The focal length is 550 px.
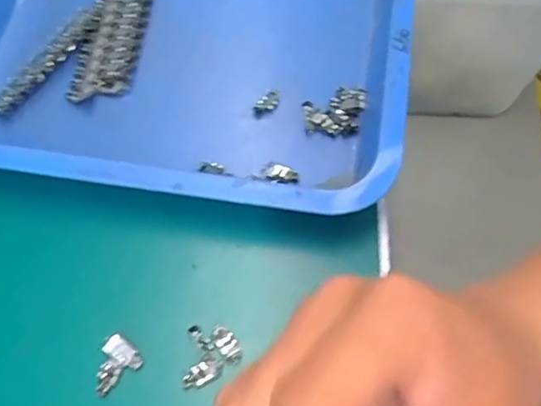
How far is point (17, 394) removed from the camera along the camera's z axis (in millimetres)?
349

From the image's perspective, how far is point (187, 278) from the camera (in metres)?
0.393

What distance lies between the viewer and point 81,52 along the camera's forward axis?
0.422m

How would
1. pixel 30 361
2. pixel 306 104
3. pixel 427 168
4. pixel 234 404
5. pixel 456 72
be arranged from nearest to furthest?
pixel 234 404 < pixel 30 361 < pixel 306 104 < pixel 456 72 < pixel 427 168

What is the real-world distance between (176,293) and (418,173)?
1.080m

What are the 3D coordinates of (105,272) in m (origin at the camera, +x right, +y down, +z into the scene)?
(-0.115, 0.048, 0.386)

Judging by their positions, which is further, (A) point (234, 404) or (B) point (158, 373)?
(B) point (158, 373)

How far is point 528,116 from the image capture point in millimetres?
1302

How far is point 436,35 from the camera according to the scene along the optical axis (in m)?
1.053

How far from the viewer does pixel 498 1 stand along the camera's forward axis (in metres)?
0.936

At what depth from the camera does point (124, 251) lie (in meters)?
0.390

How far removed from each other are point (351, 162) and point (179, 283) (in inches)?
5.92

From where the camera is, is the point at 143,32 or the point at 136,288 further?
the point at 143,32

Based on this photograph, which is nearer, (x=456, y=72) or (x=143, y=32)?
(x=143, y=32)

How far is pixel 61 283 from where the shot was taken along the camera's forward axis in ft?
1.235

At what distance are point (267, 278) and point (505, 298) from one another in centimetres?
21.5

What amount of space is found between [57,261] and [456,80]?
41.27 inches

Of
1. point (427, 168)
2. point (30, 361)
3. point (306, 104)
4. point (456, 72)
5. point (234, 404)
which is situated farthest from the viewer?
point (427, 168)

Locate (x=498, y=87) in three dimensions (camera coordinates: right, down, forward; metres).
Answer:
(0.512, -0.258, 1.224)

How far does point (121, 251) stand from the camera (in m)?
0.389

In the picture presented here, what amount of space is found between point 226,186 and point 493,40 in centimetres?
89.8

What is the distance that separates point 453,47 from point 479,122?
0.308 metres

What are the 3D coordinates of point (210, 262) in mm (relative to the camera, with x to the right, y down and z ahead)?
(-43, 43, 396)
